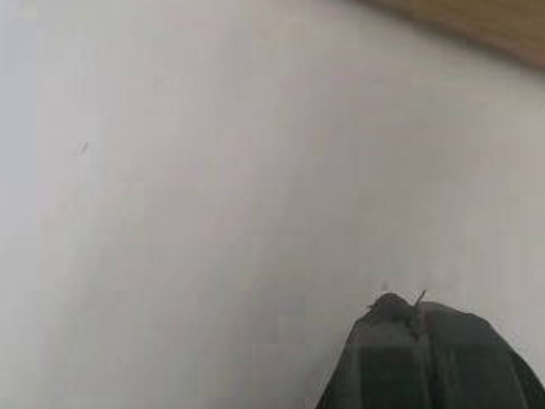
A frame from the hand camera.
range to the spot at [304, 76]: 0.121 m
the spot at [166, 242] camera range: 0.113 m
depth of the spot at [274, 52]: 0.124 m
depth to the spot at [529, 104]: 0.115 m
